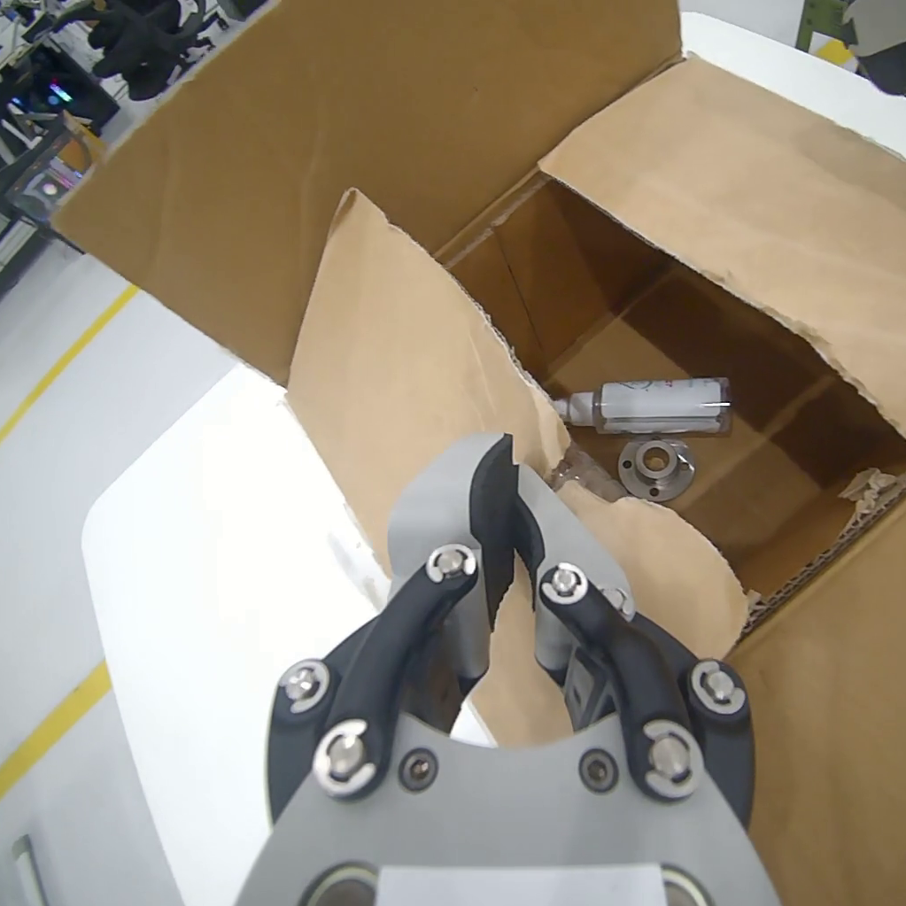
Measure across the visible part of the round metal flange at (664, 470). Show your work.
Real size ≈ 5.6 cm
Opposite edges: (618, 470), (694, 470)
Apparent size = 694 - 618 = 76 px
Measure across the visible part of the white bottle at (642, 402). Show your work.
Real size ≈ 3.8 cm
Opposite edges: (642, 381), (642, 433)
Apparent size = 433 - 381 = 52 px
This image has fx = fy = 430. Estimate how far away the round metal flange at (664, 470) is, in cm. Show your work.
Distance from the camera = focal length * real size / apparent size = 430 * 5.6 / 76 = 31.7 cm
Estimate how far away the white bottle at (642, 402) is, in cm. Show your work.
Distance from the camera = focal length * real size / apparent size = 430 * 3.8 / 52 = 31.4 cm
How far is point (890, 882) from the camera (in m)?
0.09
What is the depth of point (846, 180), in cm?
18.2
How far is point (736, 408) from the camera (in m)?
0.32
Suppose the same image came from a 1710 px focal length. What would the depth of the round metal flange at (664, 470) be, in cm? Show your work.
Distance from the camera = focal length * real size / apparent size = 1710 * 5.6 / 76 = 126.0 cm
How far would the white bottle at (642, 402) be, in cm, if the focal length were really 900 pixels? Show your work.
Distance from the camera = focal length * real size / apparent size = 900 * 3.8 / 52 = 65.8 cm
